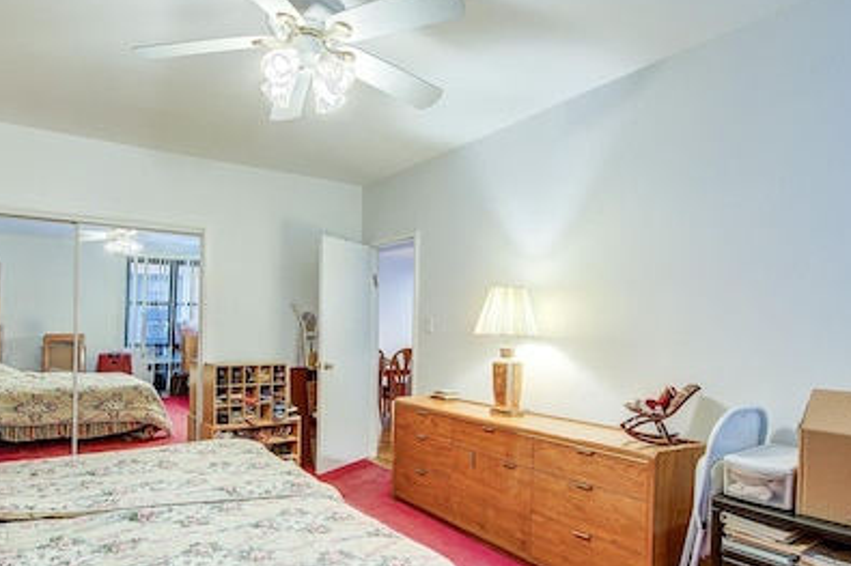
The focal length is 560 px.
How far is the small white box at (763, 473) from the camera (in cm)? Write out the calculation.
Edge pixels: (720, 474), (796, 474)
True size ~ 27.5 cm
Size in the image = 796 - 720 = 76 px
Distance = focal length * true size / size in the image = 560 * 27.5 / 76 = 202.6 cm
